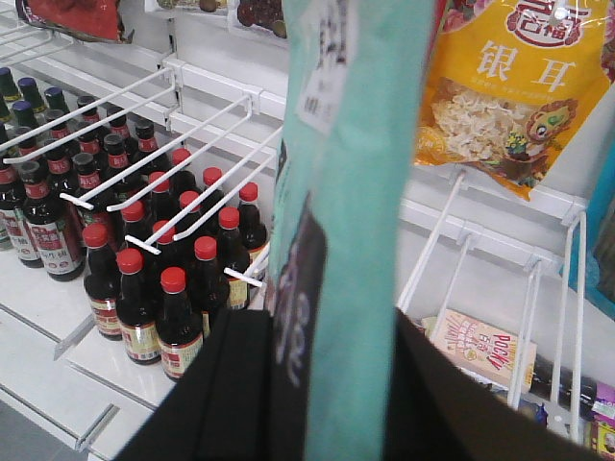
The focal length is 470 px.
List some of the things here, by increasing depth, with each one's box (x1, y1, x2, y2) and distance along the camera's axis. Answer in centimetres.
1. yellow printed package: [415, 0, 615, 200], 46.6 cm
2. black-capped sauce bottle: [156, 267, 203, 380], 65.2 cm
3. black-capped sauce bottle: [116, 249, 160, 365], 67.4 cm
4. red-capped sauce bottle: [83, 224, 121, 340], 69.0 cm
5. black-capped sauce bottle: [188, 236, 230, 337], 69.4 cm
6. black-capped sauce bottle: [216, 206, 250, 309], 73.5 cm
7. beige printed package: [431, 309, 536, 393], 74.2 cm
8. black-capped sauce bottle: [73, 153, 118, 251], 76.3 cm
9. black-capped sauce bottle: [19, 161, 85, 281], 78.9 cm
10. black-capped sauce bottle: [170, 148, 202, 200], 81.2 cm
11. black-capped sauce bottle: [134, 119, 171, 181], 83.4 cm
12. black-capped sauce bottle: [107, 106, 138, 164], 84.4 cm

